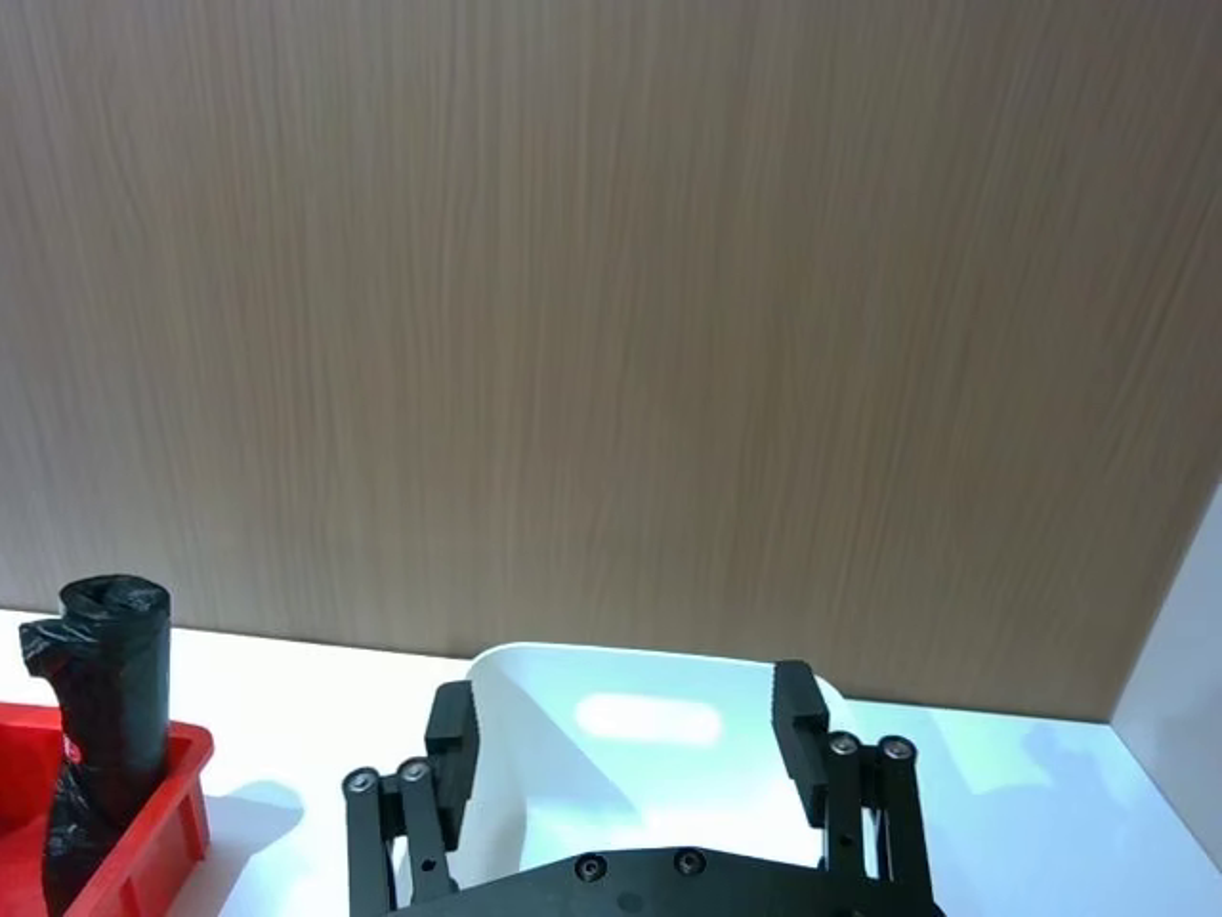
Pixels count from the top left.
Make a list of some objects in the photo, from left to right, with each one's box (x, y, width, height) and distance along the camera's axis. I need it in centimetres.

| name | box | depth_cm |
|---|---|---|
| black plastic bag roll | [21, 575, 149, 342] | 32.1 |
| white plastic bin | [451, 644, 370, 242] | 41.7 |

